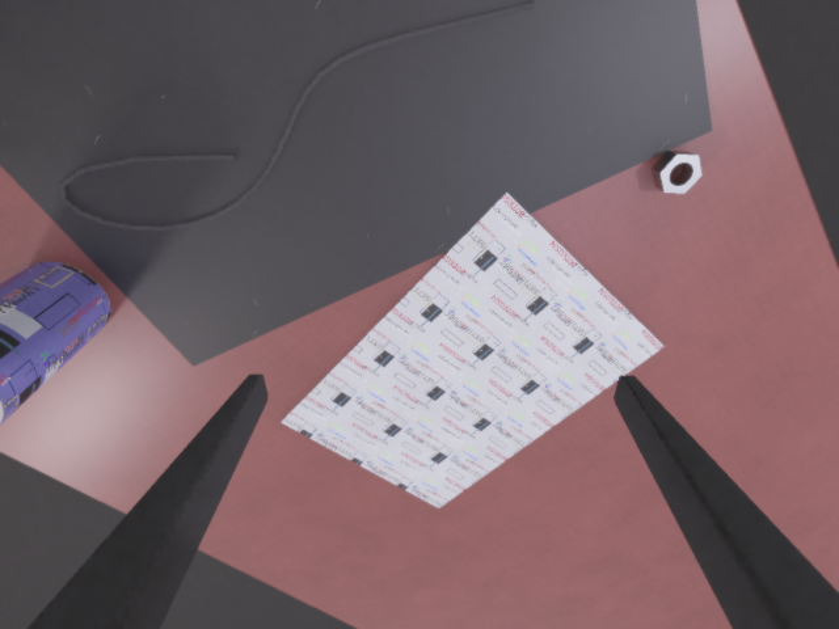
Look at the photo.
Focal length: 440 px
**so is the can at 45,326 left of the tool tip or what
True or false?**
true

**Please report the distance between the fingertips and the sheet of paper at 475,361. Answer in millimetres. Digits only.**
276

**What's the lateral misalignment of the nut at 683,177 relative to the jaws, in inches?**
right by 6.9

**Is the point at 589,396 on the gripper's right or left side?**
right

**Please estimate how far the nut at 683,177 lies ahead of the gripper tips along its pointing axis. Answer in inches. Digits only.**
8.8

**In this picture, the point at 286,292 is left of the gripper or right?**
left

